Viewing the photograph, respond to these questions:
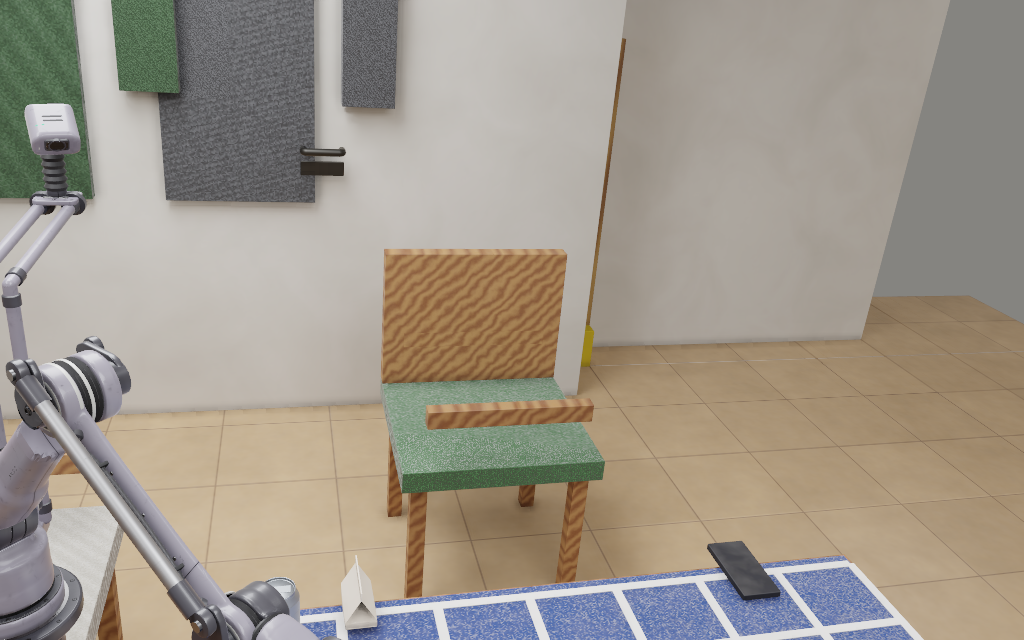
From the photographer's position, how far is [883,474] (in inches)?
130.54

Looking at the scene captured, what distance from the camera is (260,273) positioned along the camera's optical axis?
3.167 meters

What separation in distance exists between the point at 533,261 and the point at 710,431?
1347mm

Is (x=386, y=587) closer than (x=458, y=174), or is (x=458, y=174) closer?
(x=386, y=587)

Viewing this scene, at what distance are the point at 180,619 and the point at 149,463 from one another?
815mm

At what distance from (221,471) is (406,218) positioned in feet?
3.667

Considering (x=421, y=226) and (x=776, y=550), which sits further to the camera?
(x=421, y=226)

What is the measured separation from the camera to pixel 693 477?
318.3 centimetres

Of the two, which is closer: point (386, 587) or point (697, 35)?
point (386, 587)

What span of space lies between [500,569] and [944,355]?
3000 millimetres

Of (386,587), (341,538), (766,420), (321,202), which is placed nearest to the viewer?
(386,587)

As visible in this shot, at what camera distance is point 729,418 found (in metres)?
3.633

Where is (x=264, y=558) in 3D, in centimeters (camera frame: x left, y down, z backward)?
(74.1, 71.4, -257.1)

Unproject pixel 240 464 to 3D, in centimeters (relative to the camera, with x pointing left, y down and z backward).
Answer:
(95.4, 50.8, -301.6)

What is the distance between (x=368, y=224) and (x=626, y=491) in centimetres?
135.5

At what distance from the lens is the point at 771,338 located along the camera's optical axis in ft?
14.546

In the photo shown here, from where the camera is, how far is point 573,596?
141.8cm

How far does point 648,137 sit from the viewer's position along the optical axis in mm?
3833

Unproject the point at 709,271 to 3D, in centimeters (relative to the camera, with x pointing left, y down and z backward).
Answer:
(-96.3, -23.6, -418.5)

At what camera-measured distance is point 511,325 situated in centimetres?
266.0

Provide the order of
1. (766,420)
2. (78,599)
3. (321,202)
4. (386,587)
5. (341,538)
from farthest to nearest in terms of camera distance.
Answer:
(766,420)
(321,202)
(341,538)
(386,587)
(78,599)

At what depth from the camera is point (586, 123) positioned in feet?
10.622

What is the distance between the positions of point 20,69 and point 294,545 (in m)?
1.714
